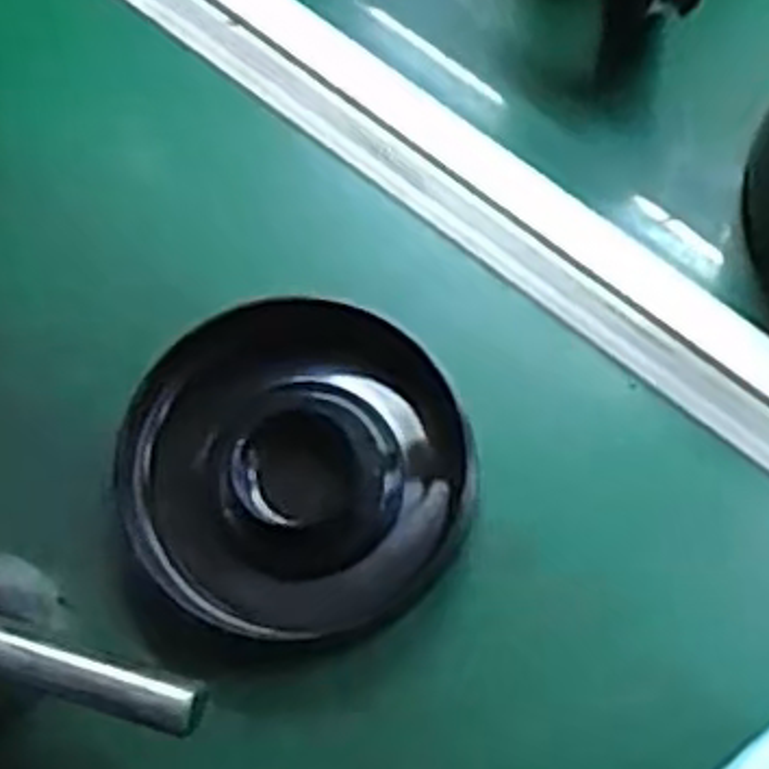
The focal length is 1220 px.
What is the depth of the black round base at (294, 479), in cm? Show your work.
Opposite edges: (113, 477), (473, 477)
Real size ≈ 13.0 cm
Size in pixels = 473 - 113 = 360 px
Distance from the camera = focal length × real size / size in pixels = 1220 × 13.0 / 360 = 44.1 cm
